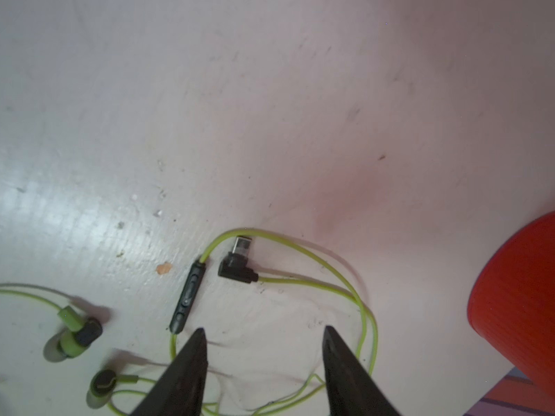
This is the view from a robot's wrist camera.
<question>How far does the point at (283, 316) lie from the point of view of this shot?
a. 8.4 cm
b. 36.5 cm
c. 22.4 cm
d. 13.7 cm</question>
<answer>d.</answer>
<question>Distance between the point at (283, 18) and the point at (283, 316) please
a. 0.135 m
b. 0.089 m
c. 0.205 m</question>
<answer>a.</answer>
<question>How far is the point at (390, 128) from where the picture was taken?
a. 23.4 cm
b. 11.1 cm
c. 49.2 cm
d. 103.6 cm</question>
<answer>b.</answer>
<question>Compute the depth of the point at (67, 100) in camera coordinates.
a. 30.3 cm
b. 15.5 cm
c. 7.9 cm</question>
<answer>c.</answer>
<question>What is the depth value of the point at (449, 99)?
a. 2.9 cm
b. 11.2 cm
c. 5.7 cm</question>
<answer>b.</answer>
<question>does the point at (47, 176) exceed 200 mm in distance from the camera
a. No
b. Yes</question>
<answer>a.</answer>
